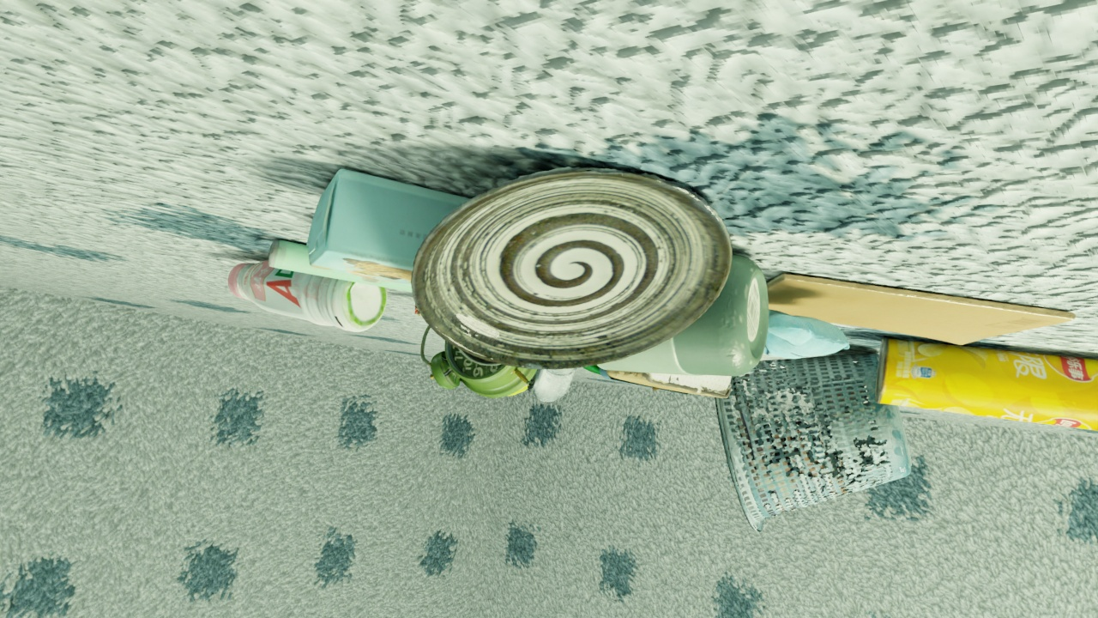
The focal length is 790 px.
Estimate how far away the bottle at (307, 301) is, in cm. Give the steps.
Edge pixels: (228, 277), (383, 312)
Real size: about 16.7 cm
Size in pixels = sqrt((383 - 228)^2 + (312 - 277)^2) = 159 px
Distance from the camera = focal length * real size / size in pixels = 790 * 16.7 / 159 = 83.0 cm
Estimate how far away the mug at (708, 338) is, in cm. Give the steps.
Edge pixels: (609, 370), (748, 258)
Real size: about 12.4 cm
Size in pixels = sqrt((748 - 609)^2 + (370 - 258)^2) = 179 px
Distance from the camera = focal length * real size / size in pixels = 790 * 12.4 / 179 = 54.7 cm
